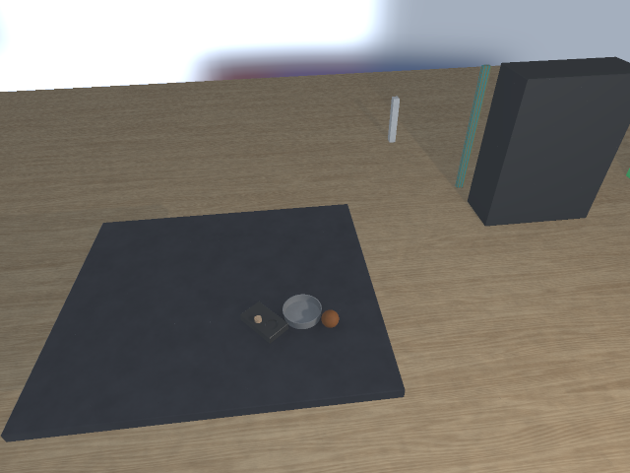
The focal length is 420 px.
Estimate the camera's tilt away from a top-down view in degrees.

52 degrees

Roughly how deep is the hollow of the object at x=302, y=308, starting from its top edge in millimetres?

20mm

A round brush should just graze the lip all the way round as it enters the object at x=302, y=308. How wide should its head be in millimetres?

93mm

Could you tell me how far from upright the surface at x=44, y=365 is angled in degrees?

90 degrees

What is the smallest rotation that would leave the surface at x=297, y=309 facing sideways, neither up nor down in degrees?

90 degrees

